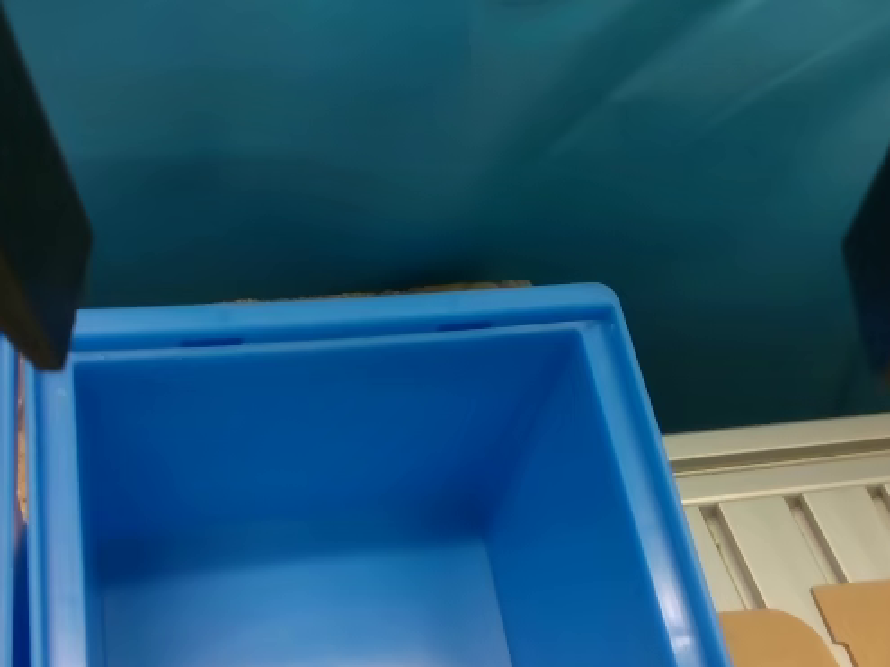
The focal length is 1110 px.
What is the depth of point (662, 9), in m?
0.431
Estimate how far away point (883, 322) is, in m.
0.131
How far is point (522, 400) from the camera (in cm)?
32.5
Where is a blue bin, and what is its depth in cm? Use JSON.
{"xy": [374, 520], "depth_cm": 38.3}
